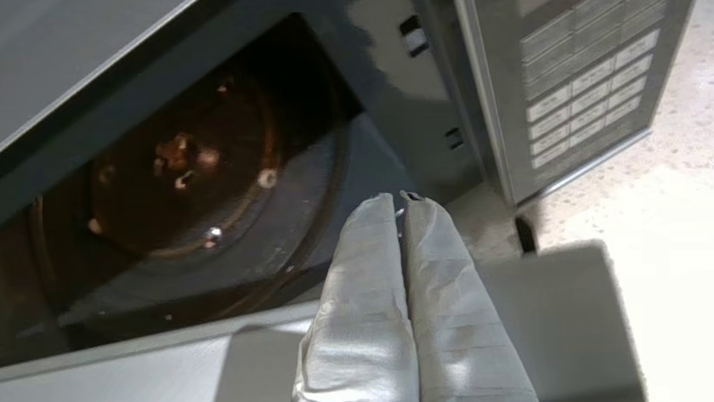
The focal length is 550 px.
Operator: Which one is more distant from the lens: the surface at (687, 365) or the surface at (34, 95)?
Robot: Probably the surface at (687, 365).
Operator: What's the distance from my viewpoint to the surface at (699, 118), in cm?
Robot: The depth is 36.3 cm.
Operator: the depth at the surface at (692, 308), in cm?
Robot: I'd say 33.5 cm.
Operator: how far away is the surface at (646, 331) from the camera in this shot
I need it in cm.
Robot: 34.0 cm.
